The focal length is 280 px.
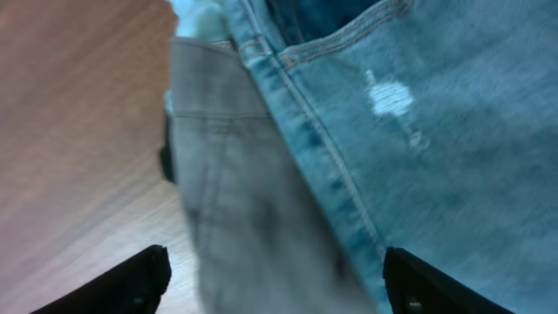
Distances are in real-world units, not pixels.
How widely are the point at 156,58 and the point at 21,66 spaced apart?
0.475ft

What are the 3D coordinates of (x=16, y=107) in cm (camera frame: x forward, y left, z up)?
(24.8, 23.0, 4.3)

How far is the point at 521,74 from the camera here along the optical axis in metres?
0.11

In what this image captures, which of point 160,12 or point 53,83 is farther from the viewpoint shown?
point 53,83

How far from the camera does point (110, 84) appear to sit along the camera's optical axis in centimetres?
21.9

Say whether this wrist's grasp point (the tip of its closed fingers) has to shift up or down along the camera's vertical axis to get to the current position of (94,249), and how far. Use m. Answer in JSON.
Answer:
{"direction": "down", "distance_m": 0.036}

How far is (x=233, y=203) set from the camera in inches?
5.31

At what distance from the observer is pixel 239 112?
0.14 metres

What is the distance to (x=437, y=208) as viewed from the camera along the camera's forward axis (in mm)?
118

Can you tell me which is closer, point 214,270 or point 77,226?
point 214,270

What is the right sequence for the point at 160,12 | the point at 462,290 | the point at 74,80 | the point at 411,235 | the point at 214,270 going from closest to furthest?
the point at 462,290 → the point at 411,235 → the point at 214,270 → the point at 160,12 → the point at 74,80

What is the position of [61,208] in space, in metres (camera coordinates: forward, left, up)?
(0.225, 0.172, -0.042)

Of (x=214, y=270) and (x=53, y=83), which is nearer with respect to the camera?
(x=214, y=270)

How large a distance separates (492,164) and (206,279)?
0.456 feet

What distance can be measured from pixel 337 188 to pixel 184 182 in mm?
77

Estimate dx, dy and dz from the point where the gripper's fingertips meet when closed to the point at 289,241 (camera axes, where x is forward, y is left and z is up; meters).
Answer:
(0.033, -0.006, -0.004)

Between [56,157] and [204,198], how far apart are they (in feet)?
0.57

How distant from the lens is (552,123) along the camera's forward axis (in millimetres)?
107

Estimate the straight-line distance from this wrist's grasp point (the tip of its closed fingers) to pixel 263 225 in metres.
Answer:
0.04

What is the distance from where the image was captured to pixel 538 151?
0.11 metres

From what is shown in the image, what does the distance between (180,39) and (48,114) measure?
17.6cm

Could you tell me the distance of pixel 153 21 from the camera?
21.1cm

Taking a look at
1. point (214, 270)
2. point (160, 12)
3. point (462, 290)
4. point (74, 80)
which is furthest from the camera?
point (74, 80)

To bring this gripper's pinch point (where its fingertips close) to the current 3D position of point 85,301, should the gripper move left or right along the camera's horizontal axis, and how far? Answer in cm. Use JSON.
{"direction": "left", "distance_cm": 3.9}

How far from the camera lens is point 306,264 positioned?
126 millimetres

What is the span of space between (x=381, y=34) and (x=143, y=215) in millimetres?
189

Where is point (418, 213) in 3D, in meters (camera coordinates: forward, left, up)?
(0.119, -0.060, -0.024)
